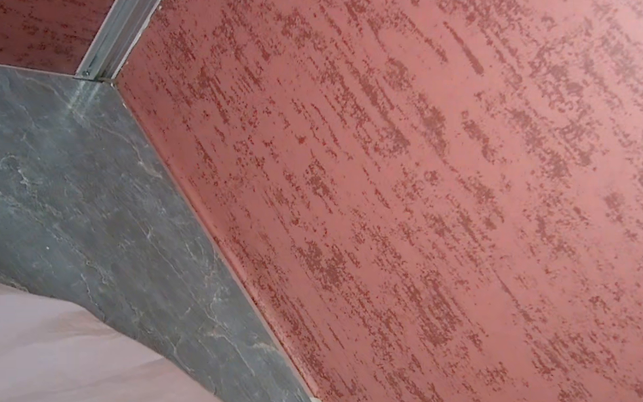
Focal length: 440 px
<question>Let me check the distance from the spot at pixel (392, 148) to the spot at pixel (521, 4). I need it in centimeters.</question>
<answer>17.4</answer>
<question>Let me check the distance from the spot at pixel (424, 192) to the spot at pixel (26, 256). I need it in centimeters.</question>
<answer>40.6</answer>
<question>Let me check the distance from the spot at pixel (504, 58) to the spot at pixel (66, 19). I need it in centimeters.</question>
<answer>55.1</answer>
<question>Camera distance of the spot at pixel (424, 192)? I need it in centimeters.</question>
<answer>50.2</answer>
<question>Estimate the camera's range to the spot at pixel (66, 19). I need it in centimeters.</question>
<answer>60.5</answer>
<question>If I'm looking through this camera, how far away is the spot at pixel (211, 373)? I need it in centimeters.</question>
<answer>47.0</answer>
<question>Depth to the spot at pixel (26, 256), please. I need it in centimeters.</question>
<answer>39.9</answer>
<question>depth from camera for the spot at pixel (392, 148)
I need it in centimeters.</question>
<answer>51.5</answer>
